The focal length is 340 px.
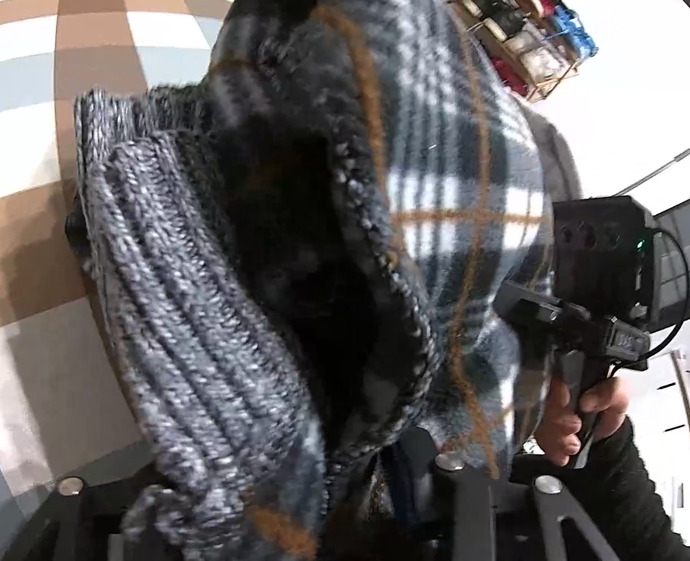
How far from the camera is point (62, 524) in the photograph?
4.2 cm

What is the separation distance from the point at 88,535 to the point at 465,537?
8.2 cm

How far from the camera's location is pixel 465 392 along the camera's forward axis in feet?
0.372

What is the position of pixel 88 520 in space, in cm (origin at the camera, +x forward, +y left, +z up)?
(4.7, 5.7, -5.3)

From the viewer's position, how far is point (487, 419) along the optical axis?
11.4 cm

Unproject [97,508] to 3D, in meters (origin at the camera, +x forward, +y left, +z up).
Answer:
(0.051, 0.056, -0.052)

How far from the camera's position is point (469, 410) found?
11.3 cm

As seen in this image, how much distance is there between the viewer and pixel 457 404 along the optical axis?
112 millimetres

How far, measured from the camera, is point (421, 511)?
0.225 feet

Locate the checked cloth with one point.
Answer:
(1, 116)

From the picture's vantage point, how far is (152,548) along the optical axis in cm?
4.3

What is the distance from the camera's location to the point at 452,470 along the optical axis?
0.250 ft

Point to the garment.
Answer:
[448,166]
